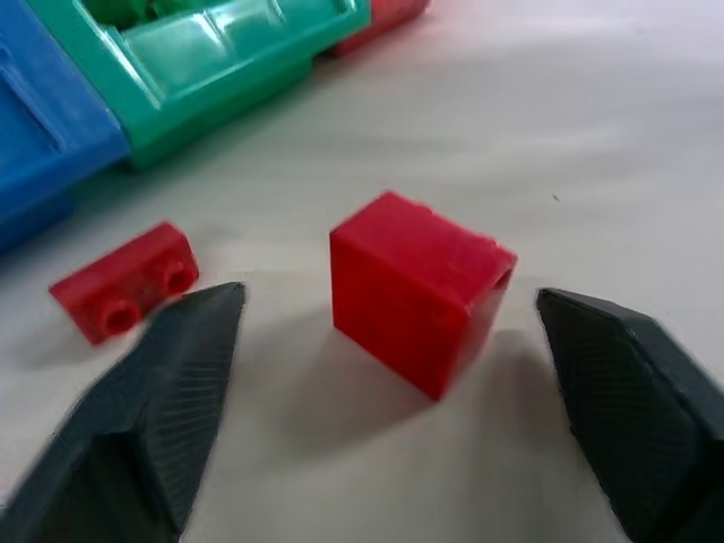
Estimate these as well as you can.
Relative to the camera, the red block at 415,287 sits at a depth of 8.8 centimeters.
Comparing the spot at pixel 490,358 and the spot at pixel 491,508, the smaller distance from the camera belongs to the spot at pixel 491,508.
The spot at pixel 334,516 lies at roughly 8.6 centimeters from the camera.
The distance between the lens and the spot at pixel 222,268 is 13.4 centimeters.
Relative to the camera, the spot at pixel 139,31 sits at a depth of 14.2 centimeters.
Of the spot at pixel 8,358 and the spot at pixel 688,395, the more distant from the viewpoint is the spot at pixel 8,358.
